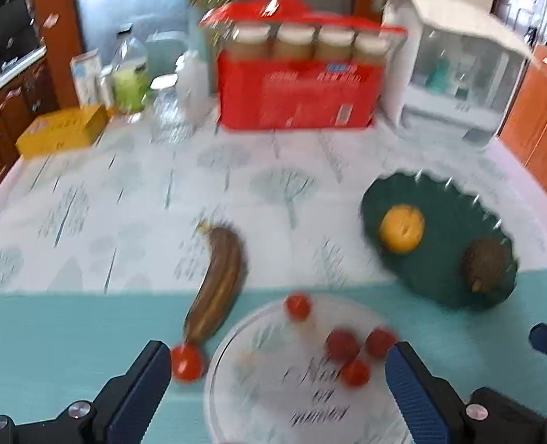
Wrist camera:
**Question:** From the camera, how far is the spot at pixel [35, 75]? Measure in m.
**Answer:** 1.351

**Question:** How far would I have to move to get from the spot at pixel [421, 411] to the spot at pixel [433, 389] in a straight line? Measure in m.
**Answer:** 0.008

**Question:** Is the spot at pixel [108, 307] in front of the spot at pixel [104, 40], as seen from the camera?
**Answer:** Yes

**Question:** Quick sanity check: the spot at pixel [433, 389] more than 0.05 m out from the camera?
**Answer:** Yes

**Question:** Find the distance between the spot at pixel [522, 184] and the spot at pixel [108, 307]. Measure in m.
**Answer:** 0.778

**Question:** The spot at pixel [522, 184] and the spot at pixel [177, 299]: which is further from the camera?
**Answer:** spot at pixel [522, 184]

